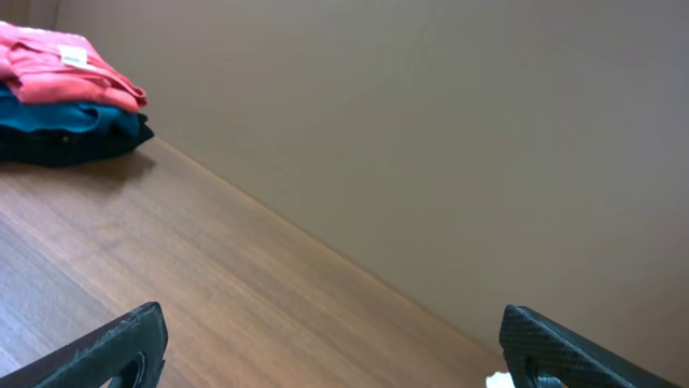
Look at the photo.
range to the spot at x=256, y=292:
0.466 m
lens-to-plain wall at x=432, y=128 distance:
0.577 m
the plain wall at x=432, y=128 to the spot at x=296, y=126 straight line:
0.250 m
farther object (the spot at x=504, y=24 | the spot at x=258, y=102):
the spot at x=258, y=102
